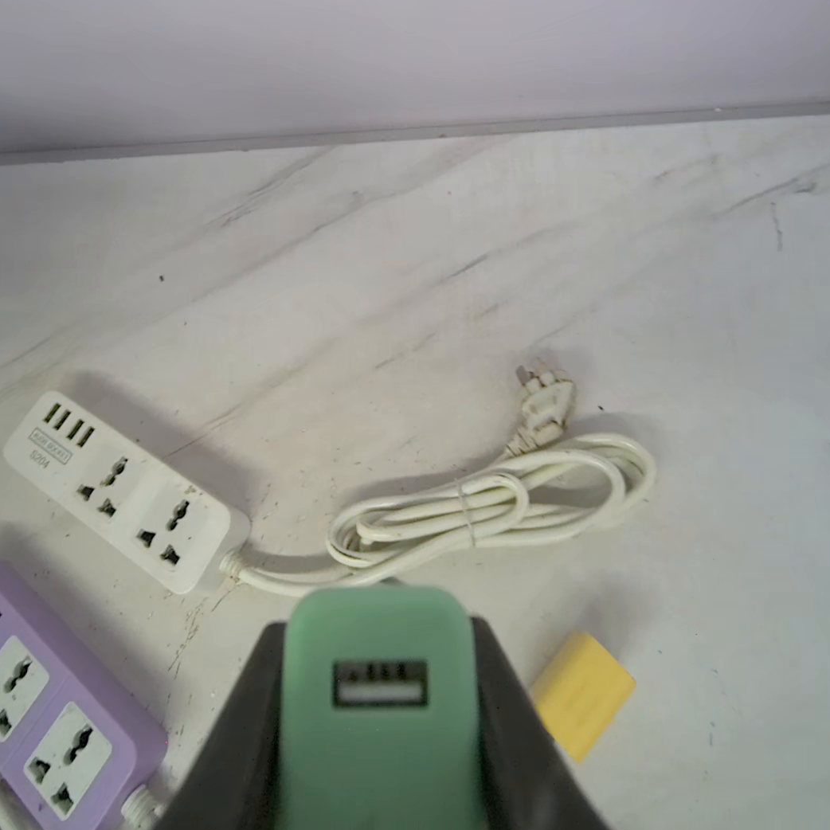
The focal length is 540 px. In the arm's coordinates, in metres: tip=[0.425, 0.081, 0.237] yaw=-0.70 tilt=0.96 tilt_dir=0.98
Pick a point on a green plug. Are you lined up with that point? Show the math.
Green plug: pixel (381, 713)
Going straight down, the gripper lands at: (376, 655)
Gap right in the image ≈ 0.004 m
Gap up in the image ≈ -0.007 m
Image right, in the arm's axes = (cos(yaw), sin(yaw)) = (cos(-0.70), sin(-0.70)) = (0.765, -0.644)
Image up, in the arm's axes = (-sin(yaw), cos(yaw)) = (0.644, 0.765)
Move = gap right · image right + gap up · image up = 0.004 · (0.765, -0.644) + (-0.007) · (0.644, 0.765) = (-0.001, -0.008) m
Target = tip + move = (0.425, 0.081) + (-0.001, -0.008) = (0.424, 0.073) m
Distance to move = √((-0.001)² + (-0.008)²) = 0.008 m
Lined up (within 0.02 m)? 0.008 < 0.02, so yes
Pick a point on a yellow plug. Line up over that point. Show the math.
Yellow plug: pixel (581, 694)
Going straight down, the gripper lands at: (376, 655)
Gap right in the image ≈ 0.066 m
Gap up in the image ≈ -0.013 m
Image right, in the arm's axes = (cos(yaw), sin(yaw)) = (cos(-0.70), sin(-0.70)) = (0.765, -0.644)
Image up, in the arm's axes = (-sin(yaw), cos(yaw)) = (0.644, 0.765)
Move = gap right · image right + gap up · image up = 0.066 · (0.765, -0.644) + (-0.013) · (0.644, 0.765) = (0.042, -0.052) m
Target = tip + move = (0.425, 0.081) + (0.042, -0.052) = (0.467, 0.029) m
Distance to move = √(0.042² + (-0.052)²) = 0.067 m
Lined up before moving (within 0.02 m)? 0.067 ≥ 0.02, so no
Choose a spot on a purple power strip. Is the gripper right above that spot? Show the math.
Purple power strip: pixel (30, 706)
Going straight down, the gripper lands at: (376, 655)
Gap right in the image ≈ -0.205 m
Gap up in the image ≈ -0.024 m
Image right, in the arm's axes = (cos(yaw), sin(yaw)) = (cos(-0.70), sin(-0.70)) = (0.765, -0.644)
Image up, in the arm's axes = (-sin(yaw), cos(yaw)) = (0.644, 0.765)
Move = gap right · image right + gap up · image up = -0.205 · (0.765, -0.644) + (-0.024) · (0.644, 0.765) = (-0.172, 0.114) m
Target = tip + move = (0.425, 0.081) + (-0.172, 0.114) = (0.253, 0.195) m
Distance to move = √((-0.172)² + 0.114²) = 0.206 m
Lined up (within 0.02 m)? 0.206 ≥ 0.02, so no
